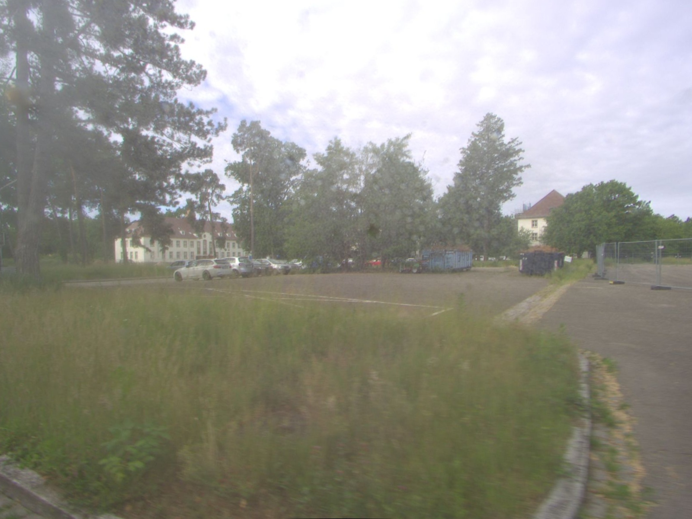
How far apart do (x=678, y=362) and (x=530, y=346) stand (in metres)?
2.21

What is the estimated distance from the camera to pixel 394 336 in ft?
17.9

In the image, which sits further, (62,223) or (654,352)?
(62,223)

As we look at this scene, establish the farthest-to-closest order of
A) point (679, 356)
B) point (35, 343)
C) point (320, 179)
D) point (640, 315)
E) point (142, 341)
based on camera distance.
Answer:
point (320, 179) > point (640, 315) > point (679, 356) > point (142, 341) > point (35, 343)

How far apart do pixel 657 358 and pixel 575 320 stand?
3731 millimetres

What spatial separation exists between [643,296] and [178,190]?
2044 centimetres

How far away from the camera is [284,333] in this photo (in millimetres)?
5558

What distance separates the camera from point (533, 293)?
1727 centimetres

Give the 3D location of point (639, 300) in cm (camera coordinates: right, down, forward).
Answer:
(945, 128, 1387)

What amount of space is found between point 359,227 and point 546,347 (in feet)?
81.8

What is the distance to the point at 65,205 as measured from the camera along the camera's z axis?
236 feet

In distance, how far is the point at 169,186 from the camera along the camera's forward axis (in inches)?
816

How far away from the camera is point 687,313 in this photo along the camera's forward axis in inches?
428

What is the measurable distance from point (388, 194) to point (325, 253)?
22.9ft

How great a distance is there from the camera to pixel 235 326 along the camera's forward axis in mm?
5225

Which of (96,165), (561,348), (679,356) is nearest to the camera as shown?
(561,348)

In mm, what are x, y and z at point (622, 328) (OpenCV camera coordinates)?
(5685, 1376, 8833)

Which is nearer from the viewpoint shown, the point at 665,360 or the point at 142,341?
the point at 142,341

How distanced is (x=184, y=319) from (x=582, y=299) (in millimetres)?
13136

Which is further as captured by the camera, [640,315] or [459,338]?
[640,315]

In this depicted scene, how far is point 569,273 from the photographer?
27.5 metres

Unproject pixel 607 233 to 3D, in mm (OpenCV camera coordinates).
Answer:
(47909, -4584, 78912)

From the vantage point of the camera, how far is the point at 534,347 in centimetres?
599
